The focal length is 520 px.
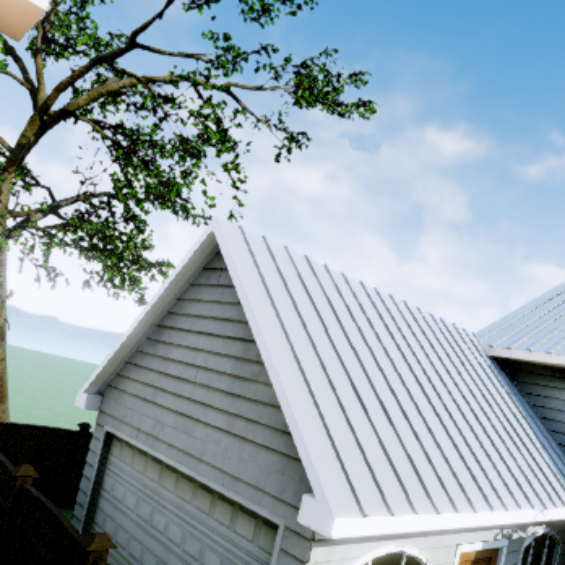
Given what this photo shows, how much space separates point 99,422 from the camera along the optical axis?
9.70 meters

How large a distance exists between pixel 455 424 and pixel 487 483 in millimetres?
1070

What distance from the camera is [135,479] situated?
8.47 metres

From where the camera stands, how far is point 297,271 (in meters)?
8.39

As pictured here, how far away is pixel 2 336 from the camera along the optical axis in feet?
59.5

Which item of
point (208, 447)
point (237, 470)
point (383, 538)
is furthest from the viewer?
point (208, 447)

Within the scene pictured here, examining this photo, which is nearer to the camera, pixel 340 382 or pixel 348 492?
pixel 348 492

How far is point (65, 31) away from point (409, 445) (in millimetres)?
19188

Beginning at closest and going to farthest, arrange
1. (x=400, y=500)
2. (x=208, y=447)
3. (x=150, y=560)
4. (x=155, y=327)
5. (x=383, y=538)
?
(x=400, y=500) < (x=383, y=538) < (x=208, y=447) < (x=150, y=560) < (x=155, y=327)

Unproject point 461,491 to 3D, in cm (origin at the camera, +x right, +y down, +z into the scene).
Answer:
(247, 289, 661)

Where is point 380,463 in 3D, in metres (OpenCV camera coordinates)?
(1.18, 2.20, 5.89)

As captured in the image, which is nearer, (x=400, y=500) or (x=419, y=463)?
(x=400, y=500)

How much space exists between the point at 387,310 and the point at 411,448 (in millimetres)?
3647

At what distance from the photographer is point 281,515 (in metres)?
5.61

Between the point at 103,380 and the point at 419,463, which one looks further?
the point at 103,380

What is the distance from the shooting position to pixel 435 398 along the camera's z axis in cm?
832

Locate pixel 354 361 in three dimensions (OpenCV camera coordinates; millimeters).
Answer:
(1070, 1197, 7428)

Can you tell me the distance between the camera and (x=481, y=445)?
8077 mm

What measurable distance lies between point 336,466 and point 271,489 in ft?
3.25

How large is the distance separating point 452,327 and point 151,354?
6891 millimetres

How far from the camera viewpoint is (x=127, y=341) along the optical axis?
9246 mm

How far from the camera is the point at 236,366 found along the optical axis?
710 centimetres

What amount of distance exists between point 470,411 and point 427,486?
3226mm
